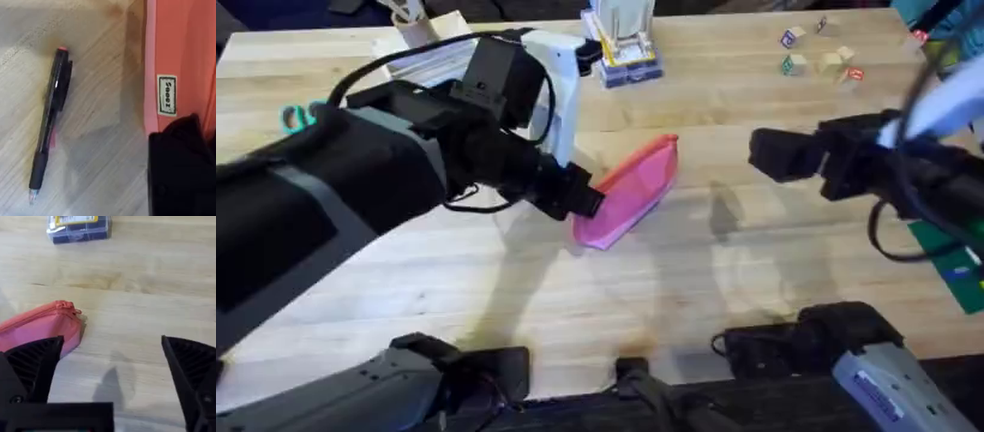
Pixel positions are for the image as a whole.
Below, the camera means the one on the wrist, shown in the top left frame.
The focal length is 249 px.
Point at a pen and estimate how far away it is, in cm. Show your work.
Pixel: (48, 133)
Endpoints: (35, 198), (66, 47)
Span in pixels = √((66 - 35)² + (198 - 47)²) = 154 px
True span ≈ 14.2 cm
Distance = focal length · true span / span in pixels = 249 · 14.2 / 154 = 23.0 cm
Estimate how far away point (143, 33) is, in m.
0.249
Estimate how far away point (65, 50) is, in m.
0.217
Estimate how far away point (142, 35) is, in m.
0.249
